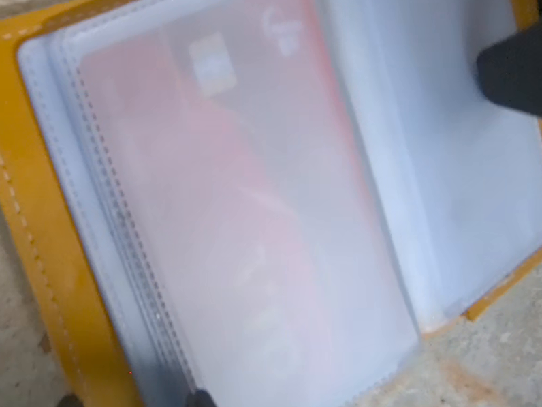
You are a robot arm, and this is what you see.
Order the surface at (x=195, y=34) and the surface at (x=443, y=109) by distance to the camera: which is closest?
the surface at (x=195, y=34)
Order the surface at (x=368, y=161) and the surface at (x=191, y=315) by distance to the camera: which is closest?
the surface at (x=191, y=315)
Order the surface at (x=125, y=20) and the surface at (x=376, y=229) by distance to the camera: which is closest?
the surface at (x=125, y=20)
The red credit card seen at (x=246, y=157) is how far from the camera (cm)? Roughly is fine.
10 cm
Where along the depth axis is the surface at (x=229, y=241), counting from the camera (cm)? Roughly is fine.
10 cm
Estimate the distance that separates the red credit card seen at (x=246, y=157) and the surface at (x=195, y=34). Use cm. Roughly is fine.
3 cm
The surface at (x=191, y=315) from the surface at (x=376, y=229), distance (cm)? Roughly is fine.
5 cm
